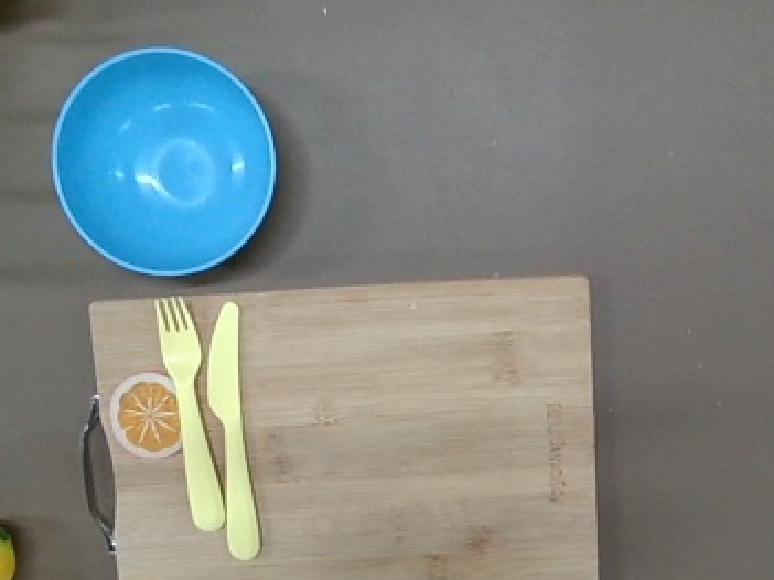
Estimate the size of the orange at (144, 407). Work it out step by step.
Actual span ≈ 5.6 cm
Edges: (144, 373), (144, 457)
Span in the image = 457 - 373 = 84 px
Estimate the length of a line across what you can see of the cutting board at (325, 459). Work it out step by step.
Actual span ≈ 32.3 cm
Edges: (112, 469), (593, 448)
Span in the image = √((593 - 112)² + (469 - 448)²) = 481 px
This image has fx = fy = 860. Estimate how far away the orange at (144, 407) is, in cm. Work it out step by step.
Distance from the camera = focal length · actual span / span in the image = 860 · 5.6 / 84 = 57.3 cm
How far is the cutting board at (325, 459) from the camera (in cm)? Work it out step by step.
Distance from the camera = focal length · actual span / span in the image = 860 · 32.3 / 481 = 57.8 cm
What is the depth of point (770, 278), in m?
0.571
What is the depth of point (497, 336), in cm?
56.3
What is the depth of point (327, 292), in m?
0.560
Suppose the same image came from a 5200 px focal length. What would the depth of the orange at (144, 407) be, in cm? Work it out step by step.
Distance from the camera = focal length · actual span / span in the image = 5200 · 5.6 / 84 = 346.7 cm
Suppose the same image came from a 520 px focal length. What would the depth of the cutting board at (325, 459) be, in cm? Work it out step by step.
Distance from the camera = focal length · actual span / span in the image = 520 · 32.3 / 481 = 34.9 cm
